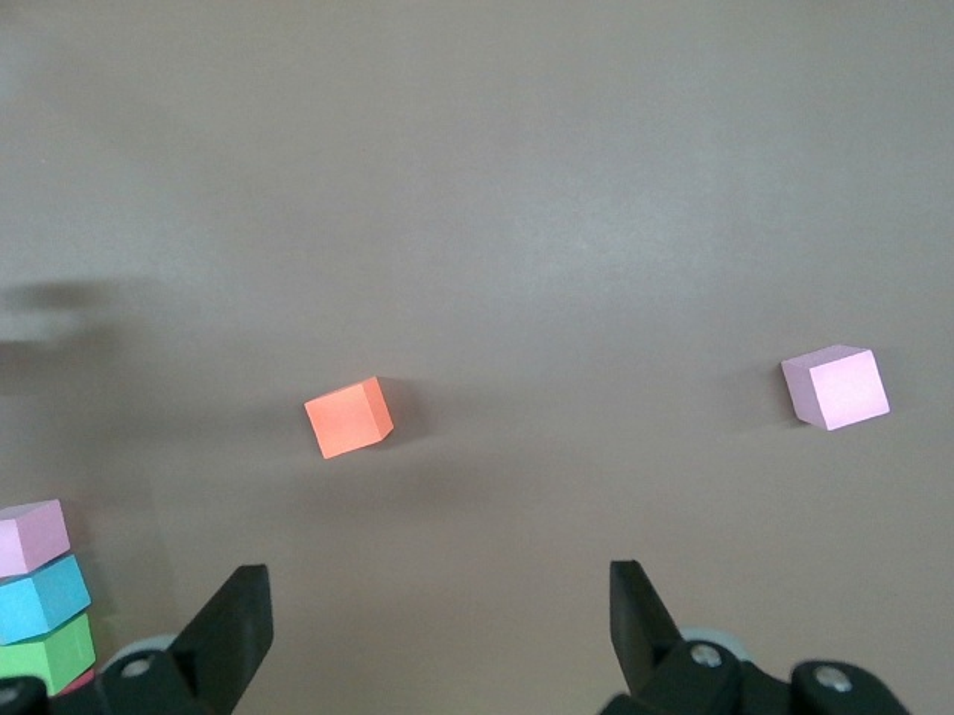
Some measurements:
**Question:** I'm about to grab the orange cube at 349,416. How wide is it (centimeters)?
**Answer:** It's about 7.5 cm across.

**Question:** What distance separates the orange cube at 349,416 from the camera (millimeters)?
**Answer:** 560 mm or so.

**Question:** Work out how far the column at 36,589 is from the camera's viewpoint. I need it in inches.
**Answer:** Roughly 23.7 in from the viewpoint.

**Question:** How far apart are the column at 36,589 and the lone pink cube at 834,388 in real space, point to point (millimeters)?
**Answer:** 826 mm or so.

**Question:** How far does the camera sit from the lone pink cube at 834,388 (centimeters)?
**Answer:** Roughly 52.7 cm.

